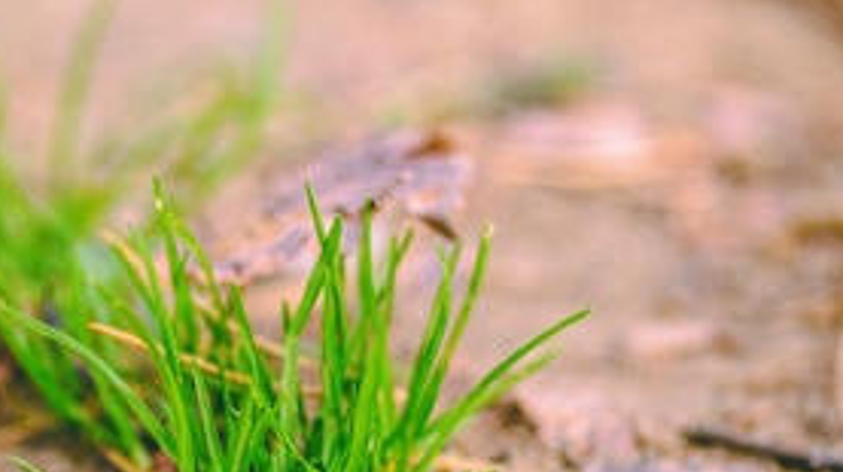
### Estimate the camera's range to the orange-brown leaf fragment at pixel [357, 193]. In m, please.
0.272 m

